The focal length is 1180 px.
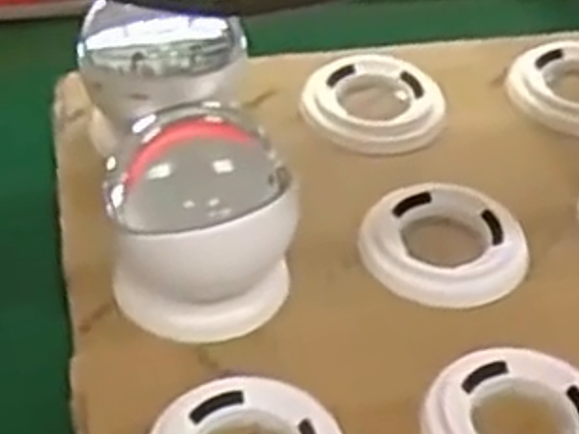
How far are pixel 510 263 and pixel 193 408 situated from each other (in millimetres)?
158

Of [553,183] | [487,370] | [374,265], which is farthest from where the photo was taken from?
[553,183]

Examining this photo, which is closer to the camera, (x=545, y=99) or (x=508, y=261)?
(x=508, y=261)

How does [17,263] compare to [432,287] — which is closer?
[432,287]

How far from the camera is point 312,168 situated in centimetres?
56.7

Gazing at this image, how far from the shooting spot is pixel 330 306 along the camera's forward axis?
19.39 inches

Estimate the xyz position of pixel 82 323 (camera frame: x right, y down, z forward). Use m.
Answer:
(-0.084, 0.043, 0.479)

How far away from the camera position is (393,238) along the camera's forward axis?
515mm

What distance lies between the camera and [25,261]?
58.0 cm

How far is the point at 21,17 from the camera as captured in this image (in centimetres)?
66.3

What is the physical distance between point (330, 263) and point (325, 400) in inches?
3.06

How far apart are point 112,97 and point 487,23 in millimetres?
288

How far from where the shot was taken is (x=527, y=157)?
58.2 centimetres

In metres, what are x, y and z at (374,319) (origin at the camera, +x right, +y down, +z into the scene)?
(0.035, 0.042, 0.486)

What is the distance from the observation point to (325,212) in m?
0.540

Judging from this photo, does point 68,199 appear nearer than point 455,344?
No

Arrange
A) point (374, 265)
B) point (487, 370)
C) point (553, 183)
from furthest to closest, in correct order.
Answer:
point (553, 183) → point (374, 265) → point (487, 370)

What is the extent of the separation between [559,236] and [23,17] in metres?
0.326

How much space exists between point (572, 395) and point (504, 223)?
0.099 m

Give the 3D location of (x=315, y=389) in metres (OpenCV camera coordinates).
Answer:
(0.010, 0.066, 0.458)

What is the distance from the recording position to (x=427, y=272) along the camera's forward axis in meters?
0.502

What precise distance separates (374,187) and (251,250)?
114 millimetres

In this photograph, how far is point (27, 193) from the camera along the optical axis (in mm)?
585
